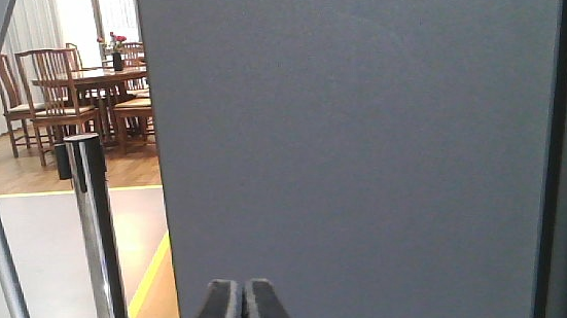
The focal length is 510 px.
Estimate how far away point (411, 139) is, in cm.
47.7
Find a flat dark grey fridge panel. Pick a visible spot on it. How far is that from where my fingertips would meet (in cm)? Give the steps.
Where the fingertips would meet: pixel (240, 315), depth ≈ 12.0 cm
Flat dark grey fridge panel: pixel (355, 115), depth ≈ 47.5 cm
Forward = object depth − fingertip depth = 47.5 − 12.0 = 35.5 cm
Right of the fingertips ≈ 10.7 cm
Down from the fingertips ≈ -9.7 cm
Distance = √(forward² + right² + down²) = √(35.5² + 10.7² + (-9.7)²) = 38.3 cm
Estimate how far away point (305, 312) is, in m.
0.538
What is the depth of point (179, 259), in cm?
52.4
